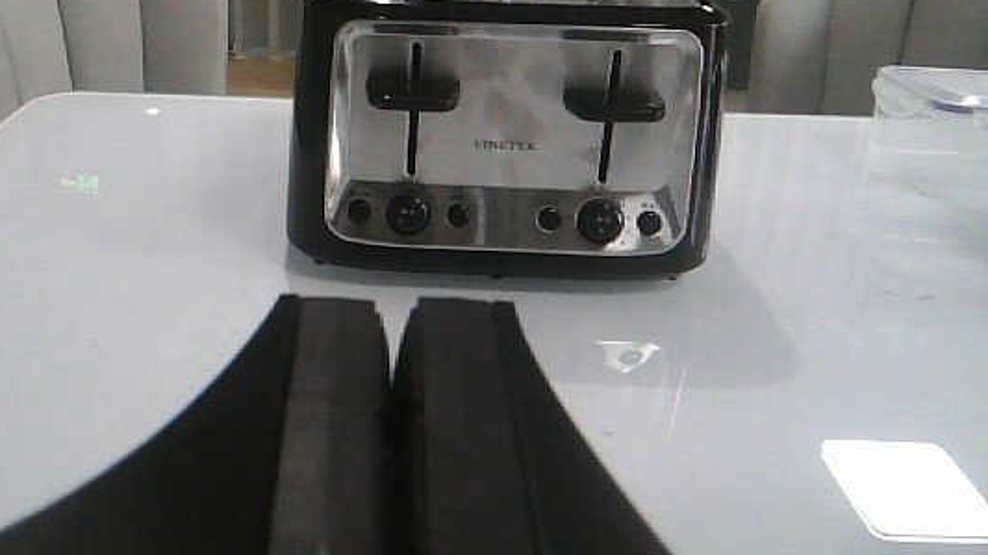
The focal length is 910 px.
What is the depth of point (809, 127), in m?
0.911
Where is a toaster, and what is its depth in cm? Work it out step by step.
Position in the image: (506, 134)
Edges: (294, 103), (720, 123)
Apparent size = sqrt((720 - 294)^2 + (123 - 103)^2) = 426 px
Actual size ≈ 25.2 cm
Distance = focal length * actual size / apparent size = 910 * 25.2 / 426 = 53.8 cm
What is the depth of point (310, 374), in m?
0.098
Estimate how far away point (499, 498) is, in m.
0.079
